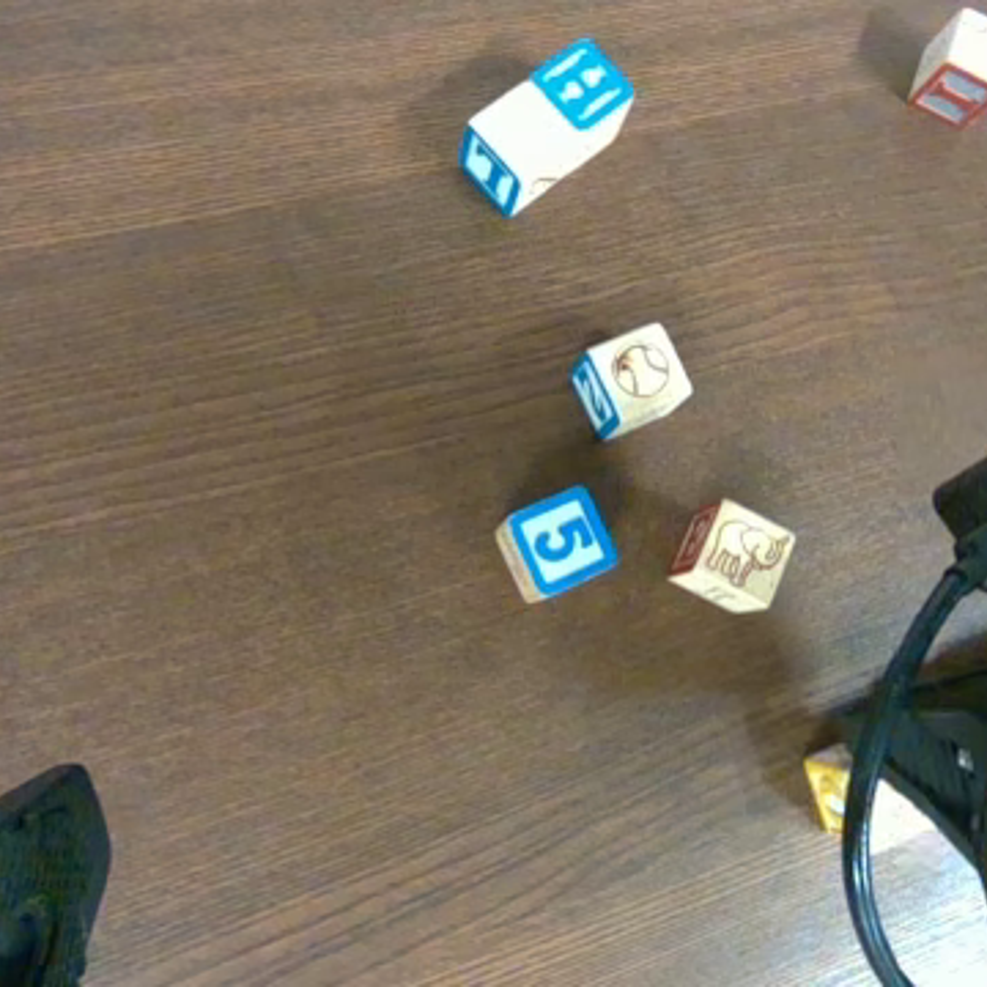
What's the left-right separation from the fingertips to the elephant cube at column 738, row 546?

right 0.067 meters

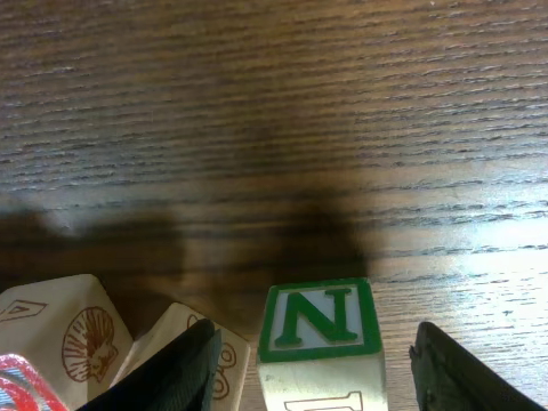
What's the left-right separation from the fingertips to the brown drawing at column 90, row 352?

left 0.060 meters

